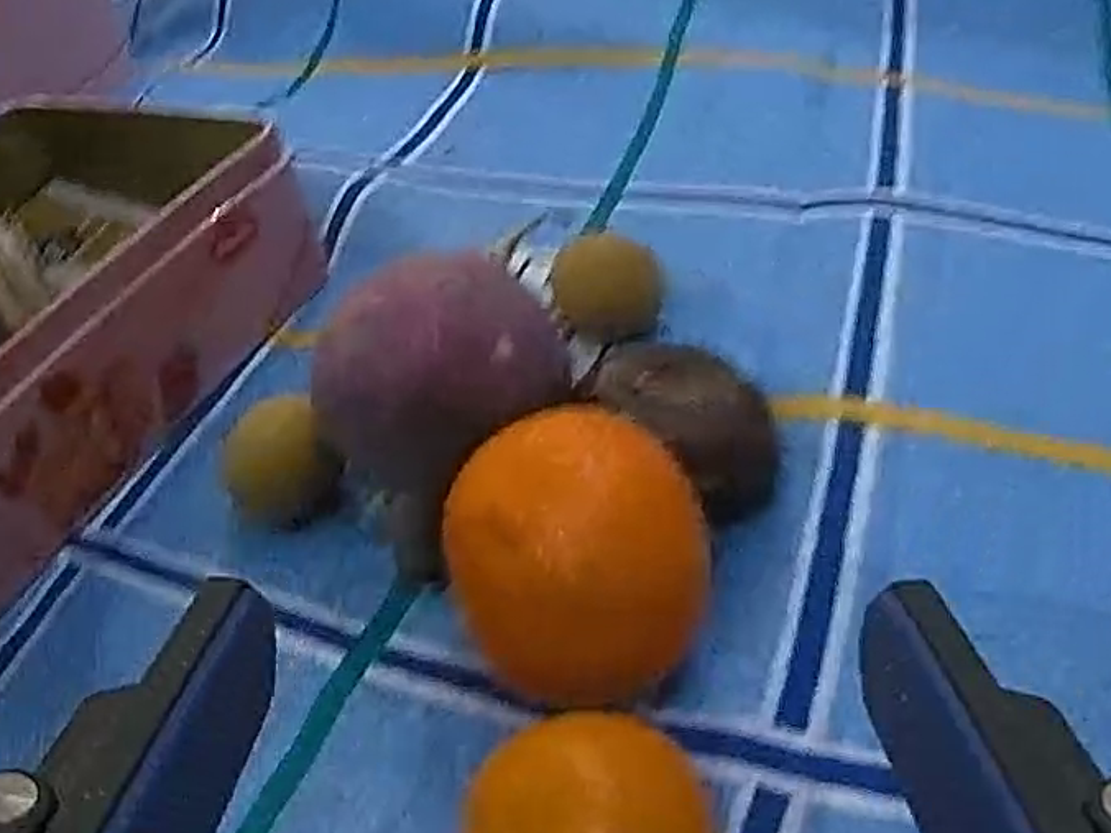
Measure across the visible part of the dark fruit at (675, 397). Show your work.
Real size ≈ 4.1 cm
Endpoints: (619, 345), (775, 490)
Size in the image = √((775 − 619)² + (490 − 345)²) = 213 px
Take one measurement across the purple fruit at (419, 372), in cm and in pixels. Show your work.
Real size ≈ 4.7 cm
Endpoints: (330, 440), (528, 291)
Size in the image = √((528 − 330)² + (440 − 291)²) = 248 px
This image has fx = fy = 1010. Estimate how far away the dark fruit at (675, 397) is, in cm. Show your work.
Depth = focal length × real size / size in the image = 1010 × 4.1 / 213 = 19.4 cm
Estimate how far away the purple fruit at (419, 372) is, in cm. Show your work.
Depth = focal length × real size / size in the image = 1010 × 4.7 / 248 = 19.1 cm
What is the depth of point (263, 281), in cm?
25.8
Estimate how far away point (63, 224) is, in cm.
32.8
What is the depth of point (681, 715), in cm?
15.7
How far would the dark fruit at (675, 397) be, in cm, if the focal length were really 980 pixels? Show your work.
Depth = focal length × real size / size in the image = 980 × 4.1 / 213 = 18.9 cm
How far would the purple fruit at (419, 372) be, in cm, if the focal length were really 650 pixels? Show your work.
Depth = focal length × real size / size in the image = 650 × 4.7 / 248 = 12.3 cm
